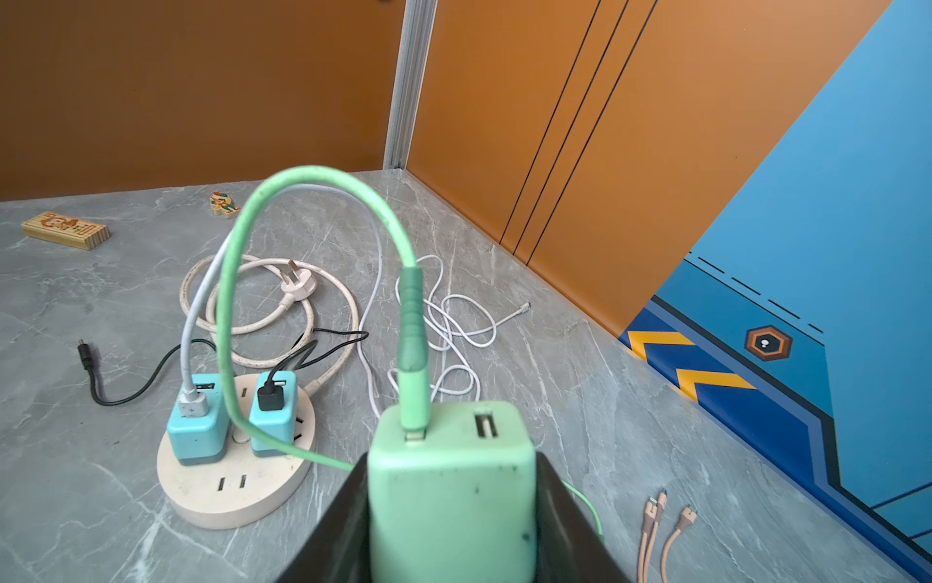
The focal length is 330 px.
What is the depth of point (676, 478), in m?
0.36
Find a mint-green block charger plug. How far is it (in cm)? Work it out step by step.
Position in the image: (454, 482)
Endpoints: (368, 493), (535, 491)
Apparent span = √((535 - 368)² + (493 - 491)²) = 167 px
Real span ≈ 3.9 cm
Distance = focal length · real span / apparent span = 330 · 3.9 / 167 = 7.7 cm
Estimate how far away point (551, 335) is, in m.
0.48
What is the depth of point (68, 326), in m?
0.30
